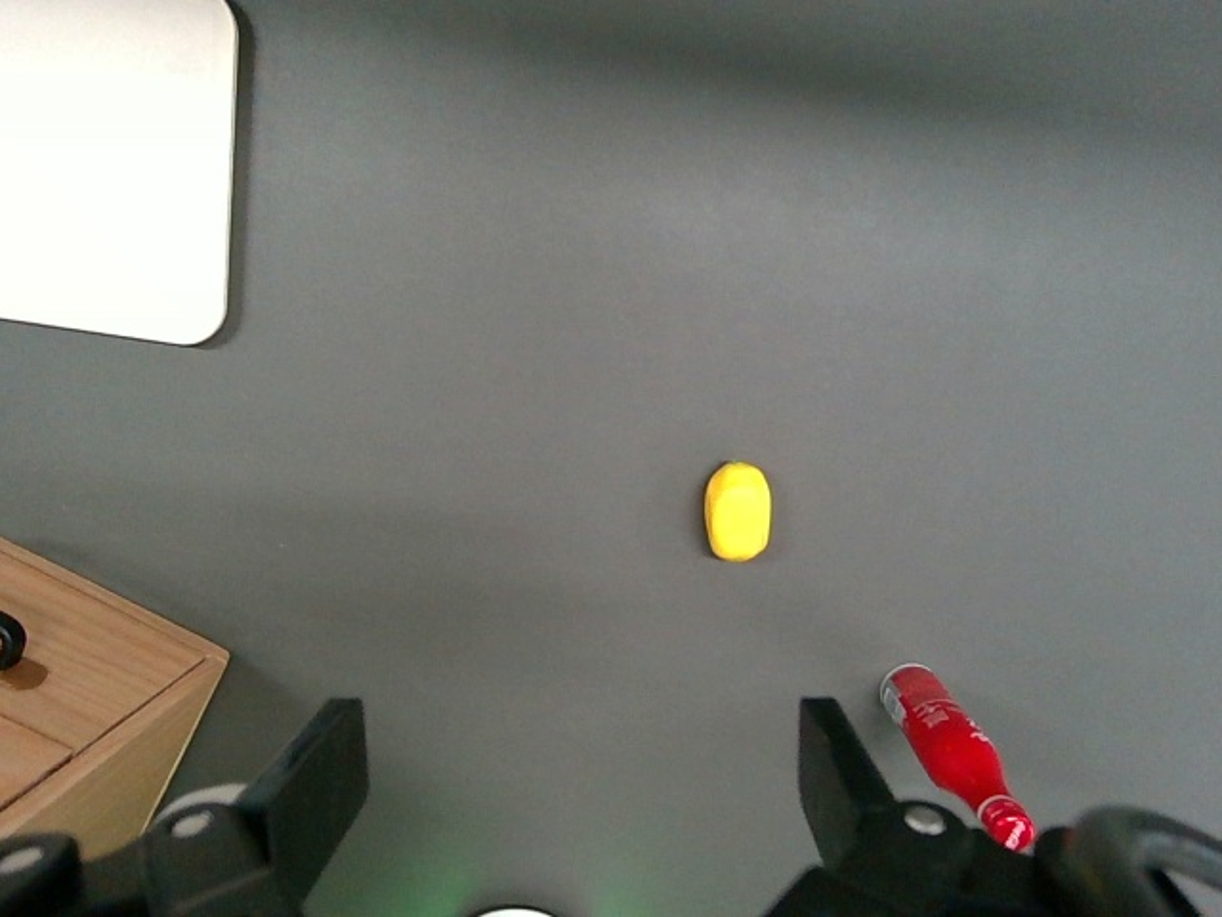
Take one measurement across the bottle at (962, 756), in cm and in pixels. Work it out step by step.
Real size: about 4.8 cm
Endpoints: (934, 780), (986, 737)
Apparent size = sqrt((986 - 934)^2 + (780 - 737)^2) = 67 px
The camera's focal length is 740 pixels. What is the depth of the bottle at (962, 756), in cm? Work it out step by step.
Depth = focal length * real size / apparent size = 740 * 4.8 / 67 = 53.0 cm
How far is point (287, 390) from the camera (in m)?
0.594
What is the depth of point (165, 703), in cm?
55.0
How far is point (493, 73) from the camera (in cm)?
54.9
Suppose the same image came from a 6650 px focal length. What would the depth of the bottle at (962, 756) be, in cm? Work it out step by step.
Depth = focal length * real size / apparent size = 6650 * 4.8 / 67 = 476.4 cm
